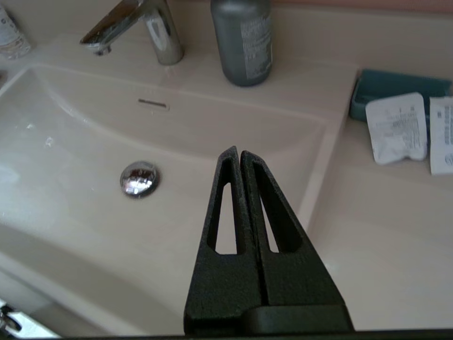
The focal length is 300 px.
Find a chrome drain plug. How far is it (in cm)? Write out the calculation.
Location: (139, 178)
Edges: (120, 186), (160, 172)
Apparent span = sqrt((160 - 120)^2 + (186 - 172)^2) = 42 px
Real span: about 7.1 cm
Depth = focal length * real span / apparent span = 300 * 7.1 / 42 = 50.7 cm
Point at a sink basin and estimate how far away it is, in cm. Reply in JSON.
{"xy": [58, 141], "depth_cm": 60.5}
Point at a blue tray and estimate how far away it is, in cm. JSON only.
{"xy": [398, 89], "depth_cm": 40.5}
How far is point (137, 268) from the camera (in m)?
0.435
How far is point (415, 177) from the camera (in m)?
0.371
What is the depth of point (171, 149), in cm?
54.5
